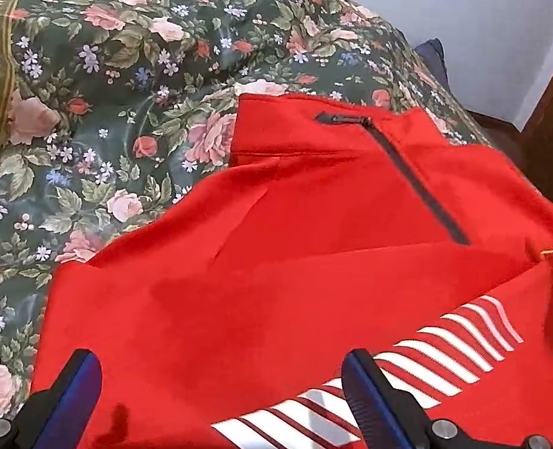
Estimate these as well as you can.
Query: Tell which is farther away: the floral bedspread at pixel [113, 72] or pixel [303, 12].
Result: Pixel [303, 12].
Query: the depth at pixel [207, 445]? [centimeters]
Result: About 13.2 cm.
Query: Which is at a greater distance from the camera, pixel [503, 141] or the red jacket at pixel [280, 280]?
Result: Pixel [503, 141].
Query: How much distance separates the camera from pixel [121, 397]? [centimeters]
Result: About 15.6 cm.
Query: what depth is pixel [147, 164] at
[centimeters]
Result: About 34.1 cm.
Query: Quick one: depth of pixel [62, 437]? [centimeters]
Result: About 6.8 cm.
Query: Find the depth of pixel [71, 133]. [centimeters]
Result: About 30.9 cm.
